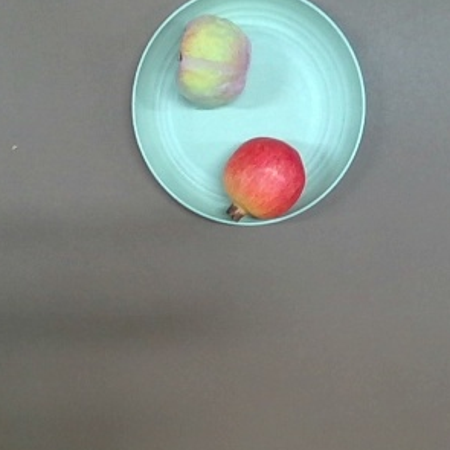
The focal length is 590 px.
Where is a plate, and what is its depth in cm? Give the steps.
Position in the image: (304, 98)
Endpoints: (131, 105), (365, 105)
Span in the image = 365 − 131 = 234 px
Physical span ≈ 22.7 cm
Distance from the camera = focal length × physical span ÷ span in the image = 590 × 22.7 ÷ 234 = 57.2 cm
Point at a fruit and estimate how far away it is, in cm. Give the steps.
Position in the image: (263, 170)
Endpoints: (258, 137), (270, 217)
Span in the image = √((270 − 258)² + (217 − 137)²) = 81 px
Physical span ≈ 7.5 cm
Distance from the camera = focal length × physical span ÷ span in the image = 590 × 7.5 ÷ 81 = 54.6 cm
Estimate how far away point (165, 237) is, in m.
0.62
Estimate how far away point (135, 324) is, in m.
0.64
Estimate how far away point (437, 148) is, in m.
0.59
